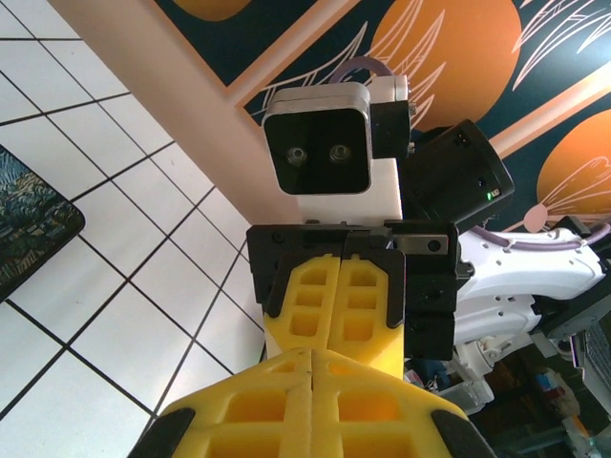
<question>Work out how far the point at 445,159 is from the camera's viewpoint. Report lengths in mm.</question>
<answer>231 mm</answer>
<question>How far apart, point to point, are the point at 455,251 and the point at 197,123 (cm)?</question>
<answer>60.7 cm</answer>
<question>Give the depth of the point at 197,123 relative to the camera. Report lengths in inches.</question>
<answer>26.9 in</answer>
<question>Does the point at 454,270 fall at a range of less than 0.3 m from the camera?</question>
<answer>yes</answer>
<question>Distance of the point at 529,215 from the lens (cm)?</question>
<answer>69.9 cm</answer>
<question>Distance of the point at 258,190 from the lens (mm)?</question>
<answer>729 mm</answer>
